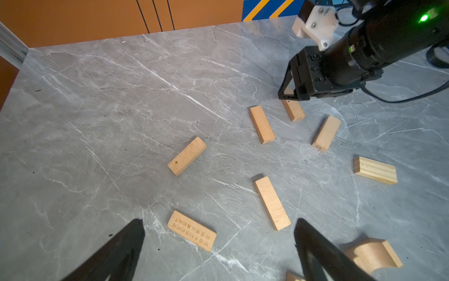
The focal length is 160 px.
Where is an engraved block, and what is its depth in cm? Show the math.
Position in the image: (192, 234)
Edges: (170, 218), (213, 243)
Size in the image = sqrt((213 - 170)^2 + (243 - 218)^2) = 50 px
Real size ≈ 7.5 cm
Distance from the camera = focal length * real size / size in the image = 160 * 7.5 / 50 = 24.0 cm
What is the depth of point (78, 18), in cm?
39.8
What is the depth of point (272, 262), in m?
0.236
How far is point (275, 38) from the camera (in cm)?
44.7
